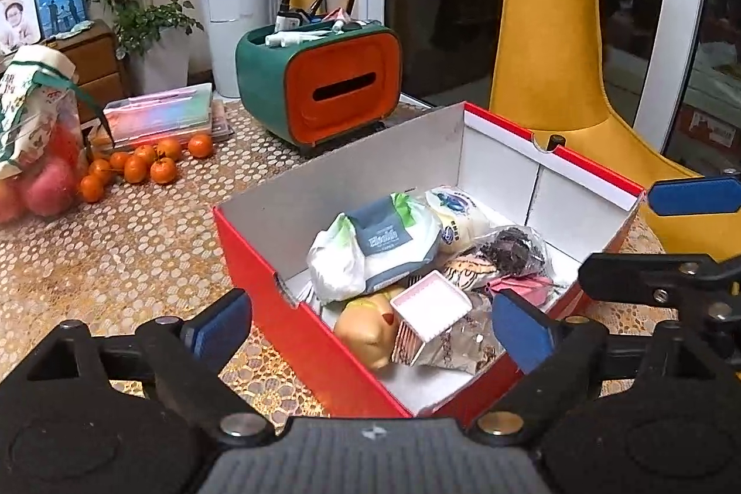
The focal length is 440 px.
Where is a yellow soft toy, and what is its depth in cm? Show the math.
Location: (366, 327)
Edge pixels: (337, 318), (397, 331)
Size in pixels = √((397 - 337)² + (331 - 318)²) = 61 px
Actual size ≈ 4.3 cm
Depth = focal length · actual size / size in pixels = 440 · 4.3 / 61 = 31.0 cm
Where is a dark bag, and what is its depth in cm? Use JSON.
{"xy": [512, 248], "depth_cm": 34.5}
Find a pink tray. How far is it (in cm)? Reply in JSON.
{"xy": [430, 307], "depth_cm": 29.8}
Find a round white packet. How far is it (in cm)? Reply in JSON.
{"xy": [457, 219], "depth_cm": 38.7}
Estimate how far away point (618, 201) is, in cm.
33.9
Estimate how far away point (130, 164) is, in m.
0.505
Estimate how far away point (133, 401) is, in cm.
5.8
